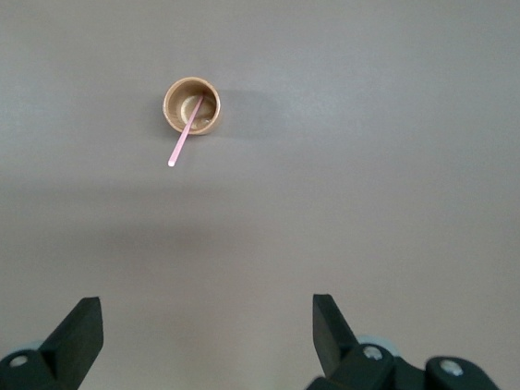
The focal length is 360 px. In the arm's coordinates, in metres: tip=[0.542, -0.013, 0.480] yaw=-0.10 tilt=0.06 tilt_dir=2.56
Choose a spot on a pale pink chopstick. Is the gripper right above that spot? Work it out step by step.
Pale pink chopstick: at (175, 158)
Going straight down, the gripper lands at: (236, 180)
Gap right in the image: about -0.079 m
Gap up in the image: about 0.049 m
Image right, in the arm's axes = (cos(yaw), sin(yaw)) = (cos(-0.10), sin(-0.10)) = (0.995, -0.100)
Image up, in the arm's axes = (-sin(yaw), cos(yaw)) = (0.100, 0.995)
Move = gap right * image right + gap up * image up = -0.079 * (0.995, -0.100) + 0.049 * (0.100, 0.995) = (-0.074, 0.057) m
New position = tip + move = (0.542, -0.013) + (-0.074, 0.057) = (0.468, 0.044) m
Distance to move = sqrt((-0.074)^2 + 0.057^2) = 0.093 m
Lined up (within 0.02 m)? 0.093 >= 0.02, so no
